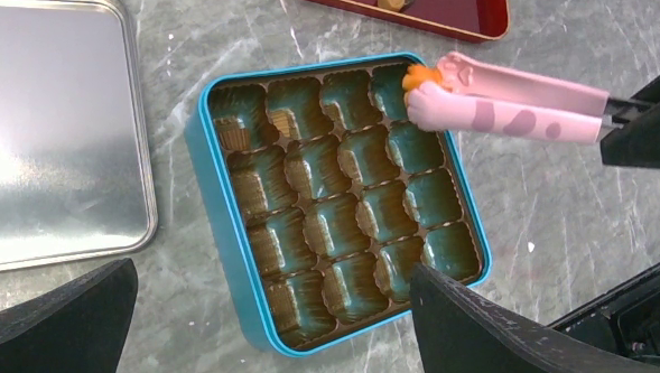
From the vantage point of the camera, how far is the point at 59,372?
9.5cm

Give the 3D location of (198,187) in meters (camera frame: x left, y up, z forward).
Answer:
(0.094, -0.001, 0.339)

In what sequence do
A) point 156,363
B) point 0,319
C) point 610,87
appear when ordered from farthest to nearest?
point 610,87, point 156,363, point 0,319

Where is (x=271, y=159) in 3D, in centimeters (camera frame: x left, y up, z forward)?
(4.2, 1.9, 34.5)

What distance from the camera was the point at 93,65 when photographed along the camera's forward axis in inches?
12.86

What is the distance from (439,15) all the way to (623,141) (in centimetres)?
28.6

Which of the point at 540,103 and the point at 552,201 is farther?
the point at 552,201

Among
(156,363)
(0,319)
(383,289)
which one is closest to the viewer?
(0,319)

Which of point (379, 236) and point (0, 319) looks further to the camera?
point (379, 236)

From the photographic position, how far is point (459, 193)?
376mm

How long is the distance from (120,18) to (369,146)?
20.3cm

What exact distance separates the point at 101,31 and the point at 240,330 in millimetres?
232

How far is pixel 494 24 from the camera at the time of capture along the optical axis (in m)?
0.505

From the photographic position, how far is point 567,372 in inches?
2.73

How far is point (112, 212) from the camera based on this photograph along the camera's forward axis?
12.16 inches

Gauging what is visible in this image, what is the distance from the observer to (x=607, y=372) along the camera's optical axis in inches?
2.73

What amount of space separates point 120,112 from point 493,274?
0.340 meters

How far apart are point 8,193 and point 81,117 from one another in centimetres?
6.8

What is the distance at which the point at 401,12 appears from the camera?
1.521ft

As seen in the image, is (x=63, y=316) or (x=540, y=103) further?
(x=540, y=103)

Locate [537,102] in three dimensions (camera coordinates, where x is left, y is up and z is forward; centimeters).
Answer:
(-10.8, 4.4, 26.7)

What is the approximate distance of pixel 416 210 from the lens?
1.233 ft

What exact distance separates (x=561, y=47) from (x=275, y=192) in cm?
39.5
